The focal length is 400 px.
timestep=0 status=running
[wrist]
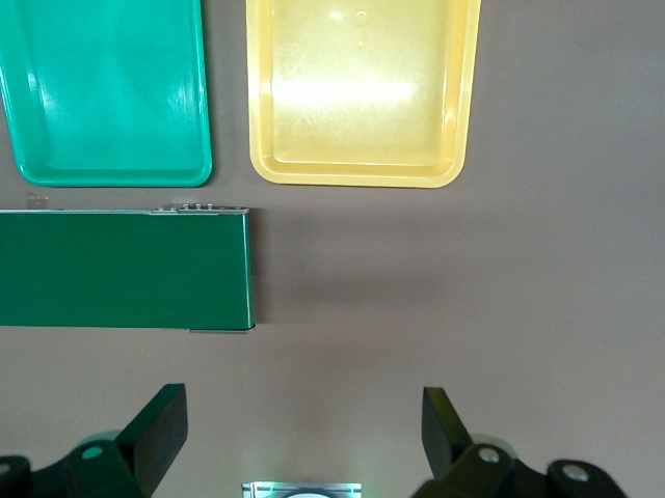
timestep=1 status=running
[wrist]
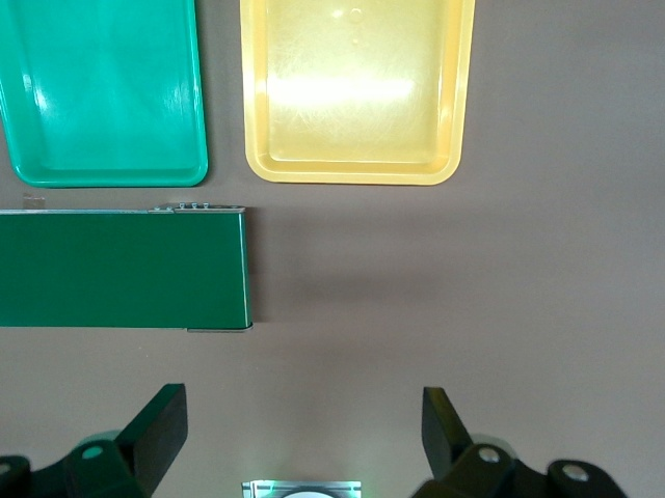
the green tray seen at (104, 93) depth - 50.6 centimeters.
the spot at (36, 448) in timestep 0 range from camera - 65.2 centimeters.
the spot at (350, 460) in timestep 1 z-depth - 64.6 centimeters.
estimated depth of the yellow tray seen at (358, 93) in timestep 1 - 49.9 centimeters.
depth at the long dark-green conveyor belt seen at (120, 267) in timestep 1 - 49.7 centimeters.
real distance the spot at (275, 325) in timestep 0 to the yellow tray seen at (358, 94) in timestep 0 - 33.6 centimeters.
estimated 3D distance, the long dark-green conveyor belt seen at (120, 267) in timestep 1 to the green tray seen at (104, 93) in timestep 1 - 22.3 centimeters.
